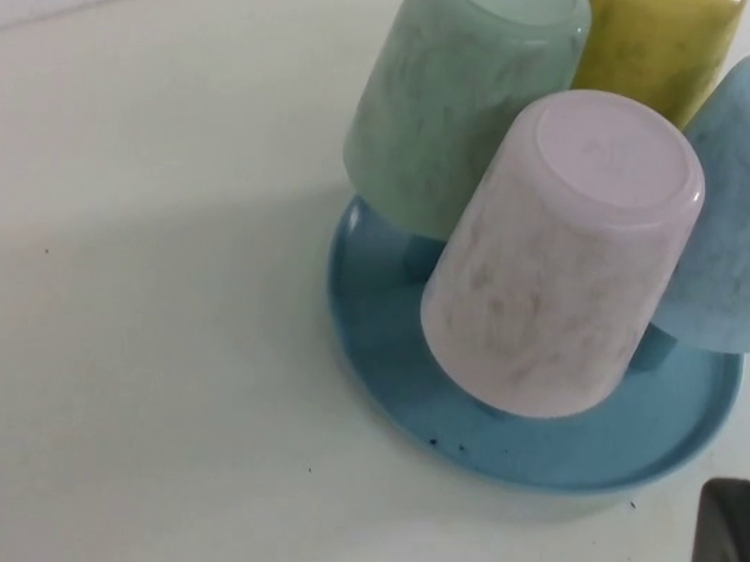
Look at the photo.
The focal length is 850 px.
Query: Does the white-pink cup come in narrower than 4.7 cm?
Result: no
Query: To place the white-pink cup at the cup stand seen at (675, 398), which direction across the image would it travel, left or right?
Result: right
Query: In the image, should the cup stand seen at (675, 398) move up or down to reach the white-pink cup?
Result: up
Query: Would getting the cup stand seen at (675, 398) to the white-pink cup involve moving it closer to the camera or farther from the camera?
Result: closer
